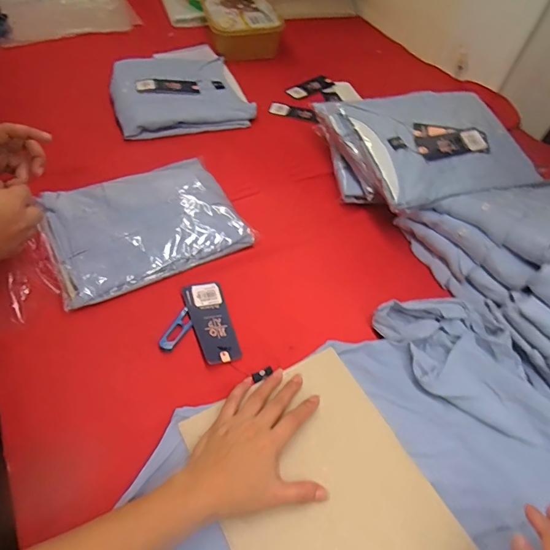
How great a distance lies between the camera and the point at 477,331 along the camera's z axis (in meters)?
0.557

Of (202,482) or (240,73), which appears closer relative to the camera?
(202,482)

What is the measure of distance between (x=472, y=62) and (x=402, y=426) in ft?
2.957

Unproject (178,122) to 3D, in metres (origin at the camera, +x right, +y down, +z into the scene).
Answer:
(-0.184, -0.291, 0.803)

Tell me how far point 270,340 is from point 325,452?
0.485 ft

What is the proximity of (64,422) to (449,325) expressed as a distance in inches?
18.58

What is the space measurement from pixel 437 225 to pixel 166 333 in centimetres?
40.4

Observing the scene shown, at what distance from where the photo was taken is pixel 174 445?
1.441 ft

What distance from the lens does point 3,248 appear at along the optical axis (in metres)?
0.481

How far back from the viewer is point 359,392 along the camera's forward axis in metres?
0.505

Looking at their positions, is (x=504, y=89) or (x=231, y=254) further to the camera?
(x=504, y=89)

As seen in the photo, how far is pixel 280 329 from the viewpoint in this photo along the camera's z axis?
0.550 metres

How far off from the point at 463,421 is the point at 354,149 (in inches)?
16.22

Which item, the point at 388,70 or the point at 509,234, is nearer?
the point at 509,234

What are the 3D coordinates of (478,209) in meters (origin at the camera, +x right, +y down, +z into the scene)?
(0.269, -0.087, 0.558)

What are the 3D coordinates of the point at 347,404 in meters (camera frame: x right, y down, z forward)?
(0.085, 0.152, 0.493)

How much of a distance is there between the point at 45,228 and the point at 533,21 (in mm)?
990

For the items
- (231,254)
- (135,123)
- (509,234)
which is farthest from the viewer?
(135,123)

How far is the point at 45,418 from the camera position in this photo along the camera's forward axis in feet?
1.486

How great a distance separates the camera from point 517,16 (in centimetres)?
88.5

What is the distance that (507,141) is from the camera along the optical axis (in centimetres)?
67.8

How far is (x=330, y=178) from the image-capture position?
741mm

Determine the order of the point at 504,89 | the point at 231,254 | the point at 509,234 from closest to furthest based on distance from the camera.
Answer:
1. the point at 509,234
2. the point at 231,254
3. the point at 504,89
